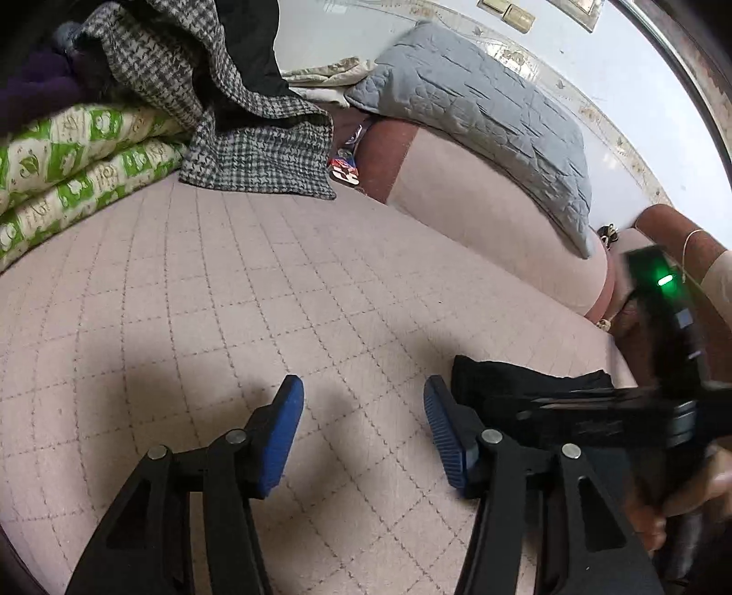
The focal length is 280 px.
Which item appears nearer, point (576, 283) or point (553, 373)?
point (553, 373)

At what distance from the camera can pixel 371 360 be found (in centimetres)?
20.8

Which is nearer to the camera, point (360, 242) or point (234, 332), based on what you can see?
point (234, 332)

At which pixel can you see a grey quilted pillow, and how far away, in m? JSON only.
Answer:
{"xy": [481, 115], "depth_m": 0.431}

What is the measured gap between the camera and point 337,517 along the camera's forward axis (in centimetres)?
11.1

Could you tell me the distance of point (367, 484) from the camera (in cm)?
13.3

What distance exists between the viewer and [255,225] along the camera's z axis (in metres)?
0.277

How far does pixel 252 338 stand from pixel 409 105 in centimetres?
53.8

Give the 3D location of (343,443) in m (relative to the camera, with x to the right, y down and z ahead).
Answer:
(-0.012, 0.079, 0.148)

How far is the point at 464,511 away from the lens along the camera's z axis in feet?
0.449

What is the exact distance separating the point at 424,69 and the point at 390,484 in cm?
64.9

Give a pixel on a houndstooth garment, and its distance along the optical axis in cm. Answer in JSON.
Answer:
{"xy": [238, 128], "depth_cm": 33.4}

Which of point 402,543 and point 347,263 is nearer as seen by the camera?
point 402,543

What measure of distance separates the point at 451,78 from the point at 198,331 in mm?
620

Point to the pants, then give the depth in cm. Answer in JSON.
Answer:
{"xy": [526, 380], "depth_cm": 24.2}

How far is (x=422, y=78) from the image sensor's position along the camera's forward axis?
0.413m

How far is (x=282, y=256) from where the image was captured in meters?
0.255

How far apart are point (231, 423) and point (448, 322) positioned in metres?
0.232

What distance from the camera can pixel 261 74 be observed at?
30.6 cm

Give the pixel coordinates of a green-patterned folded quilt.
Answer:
(69, 160)

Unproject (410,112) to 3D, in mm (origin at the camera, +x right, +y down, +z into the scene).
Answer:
(95, -398, 471)
